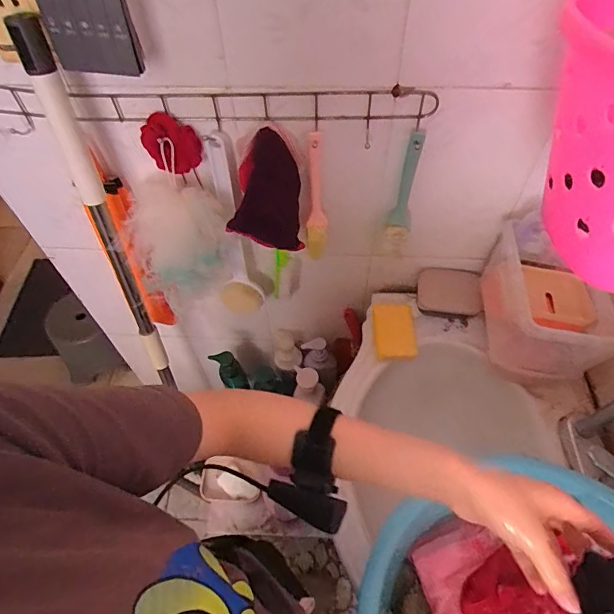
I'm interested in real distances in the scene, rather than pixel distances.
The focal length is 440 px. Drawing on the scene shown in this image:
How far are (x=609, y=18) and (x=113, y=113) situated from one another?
52.6 cm

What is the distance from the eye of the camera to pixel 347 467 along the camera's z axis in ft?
1.267

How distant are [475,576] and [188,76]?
668 millimetres

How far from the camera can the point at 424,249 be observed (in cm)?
73.4

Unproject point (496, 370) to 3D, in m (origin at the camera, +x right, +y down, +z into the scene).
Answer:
(0.308, 0.103, 0.707)

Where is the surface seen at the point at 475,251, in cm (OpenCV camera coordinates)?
(27.8, -9.2, 72.3)

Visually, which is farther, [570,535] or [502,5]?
[502,5]

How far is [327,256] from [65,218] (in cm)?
44.9

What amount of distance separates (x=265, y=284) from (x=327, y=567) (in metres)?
0.906

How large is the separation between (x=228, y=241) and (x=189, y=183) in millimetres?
98

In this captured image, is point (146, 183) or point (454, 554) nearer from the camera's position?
point (454, 554)

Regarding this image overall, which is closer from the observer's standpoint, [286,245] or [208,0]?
[208,0]

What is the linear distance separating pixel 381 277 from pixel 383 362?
162 mm

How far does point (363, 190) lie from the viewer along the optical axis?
633 mm

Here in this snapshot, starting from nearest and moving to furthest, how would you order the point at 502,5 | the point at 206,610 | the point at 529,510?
the point at 206,610 < the point at 529,510 < the point at 502,5

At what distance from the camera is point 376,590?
45.9 cm

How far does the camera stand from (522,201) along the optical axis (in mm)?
643

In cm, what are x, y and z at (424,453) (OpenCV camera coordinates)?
(9.6, 12.0, 35.8)

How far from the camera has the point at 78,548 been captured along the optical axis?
21.5cm

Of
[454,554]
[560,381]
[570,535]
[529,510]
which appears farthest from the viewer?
[560,381]

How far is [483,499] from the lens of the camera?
33.9cm

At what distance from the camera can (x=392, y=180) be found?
2.018 feet

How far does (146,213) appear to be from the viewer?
62.4 centimetres
